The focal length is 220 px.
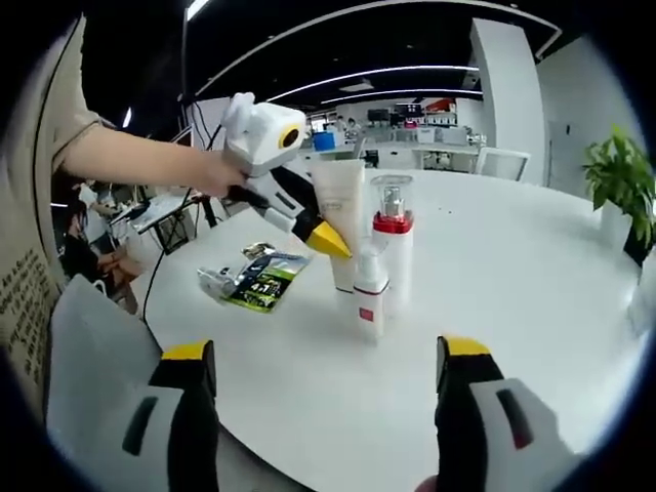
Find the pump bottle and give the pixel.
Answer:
[391,252]

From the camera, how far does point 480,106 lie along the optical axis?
3240 millimetres

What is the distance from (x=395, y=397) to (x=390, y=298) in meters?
0.111

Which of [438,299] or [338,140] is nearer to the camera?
[438,299]

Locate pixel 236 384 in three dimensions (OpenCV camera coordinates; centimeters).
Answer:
(-10.2, 15.9, 19.4)

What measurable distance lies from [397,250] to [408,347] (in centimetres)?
11.3

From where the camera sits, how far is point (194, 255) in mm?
522

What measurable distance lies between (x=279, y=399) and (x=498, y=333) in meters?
0.265

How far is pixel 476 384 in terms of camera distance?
5.1 cm

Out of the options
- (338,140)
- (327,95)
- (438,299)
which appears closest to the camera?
(438,299)

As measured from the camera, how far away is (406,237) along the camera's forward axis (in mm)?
198

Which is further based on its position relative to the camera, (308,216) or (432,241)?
(432,241)

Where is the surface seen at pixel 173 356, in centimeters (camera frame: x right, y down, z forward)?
(-7.1, 5.2, 7.3)

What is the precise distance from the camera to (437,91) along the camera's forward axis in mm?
3752

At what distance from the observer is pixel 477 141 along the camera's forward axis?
323.7 centimetres

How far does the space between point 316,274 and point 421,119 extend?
5.077 metres

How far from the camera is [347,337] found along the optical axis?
0.241 metres

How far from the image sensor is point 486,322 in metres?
0.205
